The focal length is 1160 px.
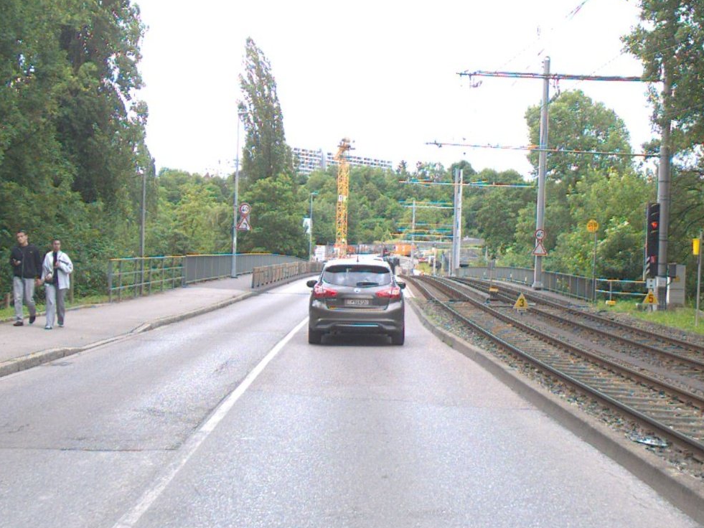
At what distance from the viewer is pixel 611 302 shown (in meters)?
43.7

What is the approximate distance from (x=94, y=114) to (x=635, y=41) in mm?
20038

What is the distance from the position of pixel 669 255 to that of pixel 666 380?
2882 cm

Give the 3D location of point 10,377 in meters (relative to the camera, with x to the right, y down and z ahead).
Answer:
(-4.37, 1.38, 14.93)

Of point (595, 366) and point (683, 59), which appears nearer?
point (595, 366)

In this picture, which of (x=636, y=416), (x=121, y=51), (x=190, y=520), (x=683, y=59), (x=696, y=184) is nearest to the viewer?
(x=190, y=520)

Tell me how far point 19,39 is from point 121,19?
1595cm

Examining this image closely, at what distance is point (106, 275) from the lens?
38.8 meters

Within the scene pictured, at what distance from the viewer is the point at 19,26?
2845cm

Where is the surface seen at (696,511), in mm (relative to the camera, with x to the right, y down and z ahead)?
(2169, 1490, 7249)

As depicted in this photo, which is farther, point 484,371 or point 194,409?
point 484,371

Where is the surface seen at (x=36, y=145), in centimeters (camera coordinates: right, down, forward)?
(-1060, -379, 3930)

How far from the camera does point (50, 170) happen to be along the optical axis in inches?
1452

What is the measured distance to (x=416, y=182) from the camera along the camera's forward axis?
62001mm

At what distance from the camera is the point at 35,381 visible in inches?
575

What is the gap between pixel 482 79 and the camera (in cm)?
3891

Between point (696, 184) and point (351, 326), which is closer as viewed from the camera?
point (351, 326)

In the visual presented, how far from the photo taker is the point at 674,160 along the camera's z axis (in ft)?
142

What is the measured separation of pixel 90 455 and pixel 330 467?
201cm

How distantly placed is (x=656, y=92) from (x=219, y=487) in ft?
111

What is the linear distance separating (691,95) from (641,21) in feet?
11.3

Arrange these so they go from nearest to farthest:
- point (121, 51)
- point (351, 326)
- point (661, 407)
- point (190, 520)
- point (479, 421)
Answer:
point (190, 520)
point (479, 421)
point (661, 407)
point (351, 326)
point (121, 51)

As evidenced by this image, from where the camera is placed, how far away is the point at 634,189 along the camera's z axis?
51616mm
